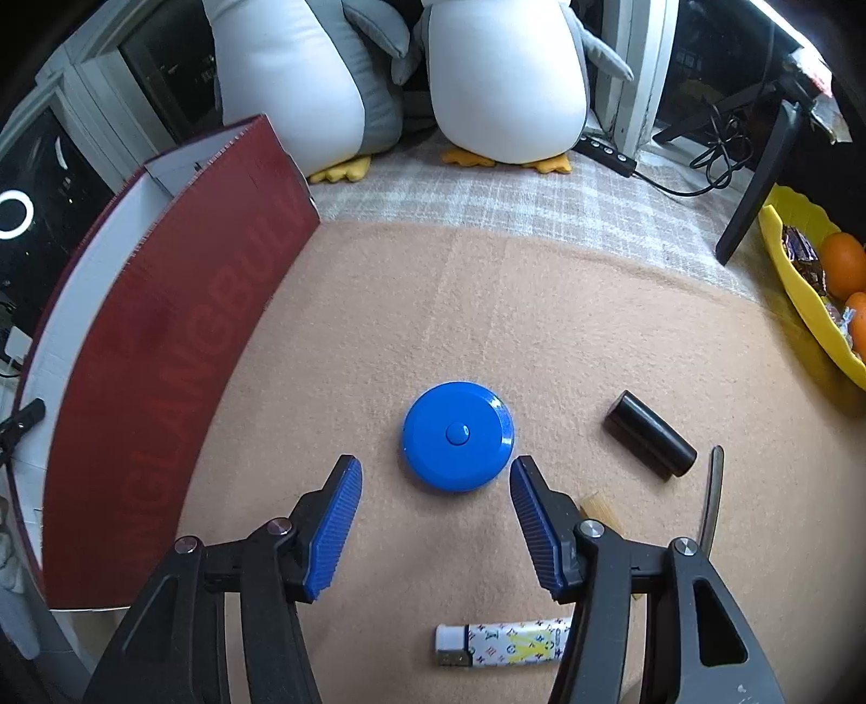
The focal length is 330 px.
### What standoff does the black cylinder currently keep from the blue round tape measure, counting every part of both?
about 4.8 cm

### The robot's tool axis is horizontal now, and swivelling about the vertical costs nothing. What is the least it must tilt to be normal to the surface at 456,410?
about 89 deg

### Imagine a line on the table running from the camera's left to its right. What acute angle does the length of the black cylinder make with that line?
about 44 deg

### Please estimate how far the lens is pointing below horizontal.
about 63 deg

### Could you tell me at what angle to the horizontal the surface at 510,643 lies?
about 5 deg

